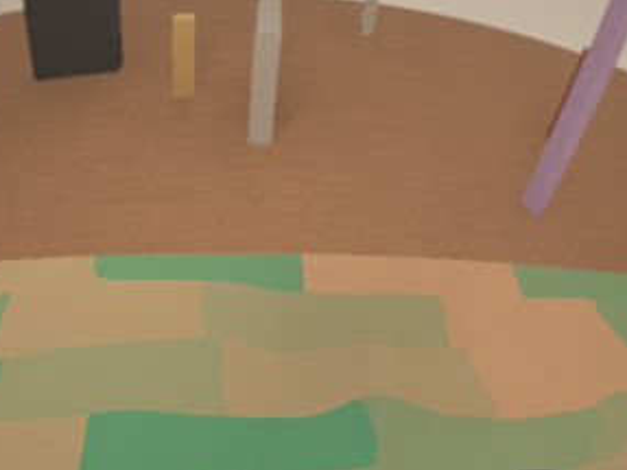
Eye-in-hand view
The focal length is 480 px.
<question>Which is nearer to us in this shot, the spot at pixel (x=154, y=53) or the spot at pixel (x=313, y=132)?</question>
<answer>the spot at pixel (x=313, y=132)</answer>
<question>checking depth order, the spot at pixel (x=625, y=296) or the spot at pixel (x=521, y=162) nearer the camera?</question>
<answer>the spot at pixel (x=625, y=296)</answer>
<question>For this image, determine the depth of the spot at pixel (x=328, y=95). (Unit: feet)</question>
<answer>7.5ft</answer>
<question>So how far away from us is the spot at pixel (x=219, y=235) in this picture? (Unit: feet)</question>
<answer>4.7ft</answer>
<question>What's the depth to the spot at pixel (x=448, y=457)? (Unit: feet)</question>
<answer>0.7ft</answer>
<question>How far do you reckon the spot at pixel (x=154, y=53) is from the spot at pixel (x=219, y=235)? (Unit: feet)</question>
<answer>5.7ft</answer>
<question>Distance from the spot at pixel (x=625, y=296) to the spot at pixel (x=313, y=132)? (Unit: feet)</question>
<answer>5.8ft</answer>
